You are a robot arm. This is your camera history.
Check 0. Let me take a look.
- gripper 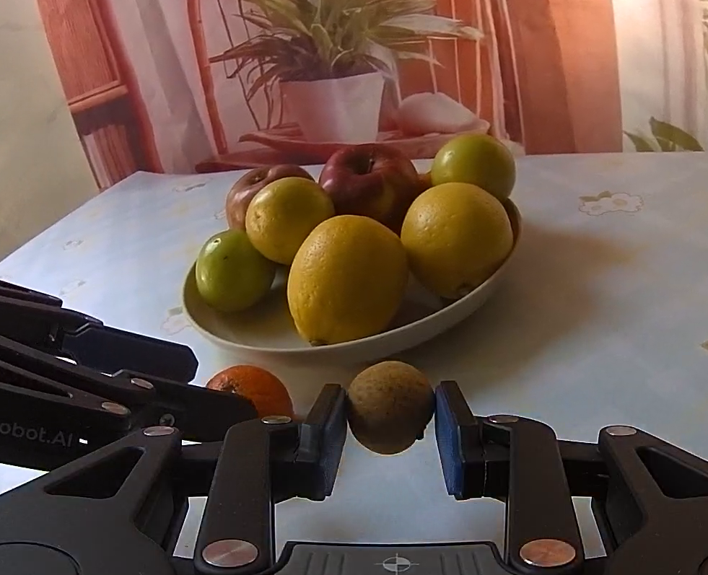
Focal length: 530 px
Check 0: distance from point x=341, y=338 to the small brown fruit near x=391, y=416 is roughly 10.8 cm
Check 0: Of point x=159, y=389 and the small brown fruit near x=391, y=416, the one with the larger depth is point x=159, y=389.
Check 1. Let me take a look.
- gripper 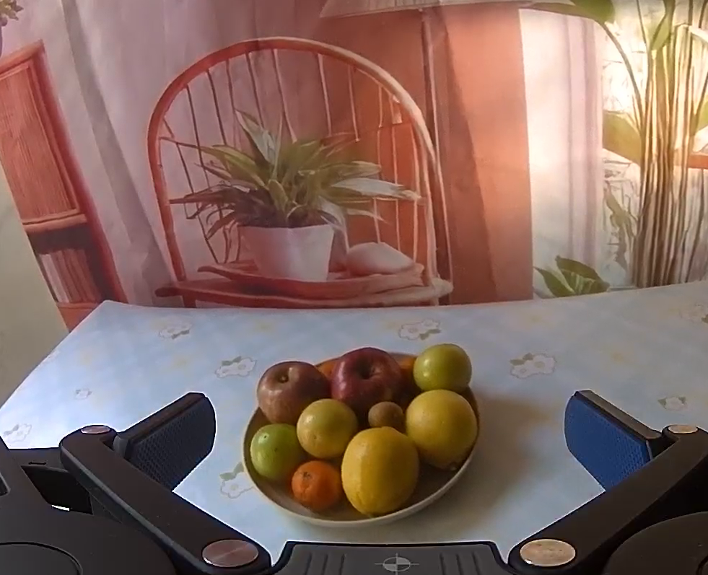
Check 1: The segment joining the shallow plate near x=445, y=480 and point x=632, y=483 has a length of 33.7 cm.
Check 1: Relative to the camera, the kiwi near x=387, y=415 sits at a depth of 40.0 cm.
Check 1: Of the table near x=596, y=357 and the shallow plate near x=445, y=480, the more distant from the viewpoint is the table.
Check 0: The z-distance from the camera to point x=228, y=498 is 7.2 cm.
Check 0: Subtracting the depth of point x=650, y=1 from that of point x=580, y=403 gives -21.7 cm.
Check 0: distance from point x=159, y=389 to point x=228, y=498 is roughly 9.7 cm
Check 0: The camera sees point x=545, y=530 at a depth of 6.2 cm.
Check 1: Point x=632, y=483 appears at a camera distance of 6.9 cm.
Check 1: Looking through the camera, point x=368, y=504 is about 35.3 cm away.
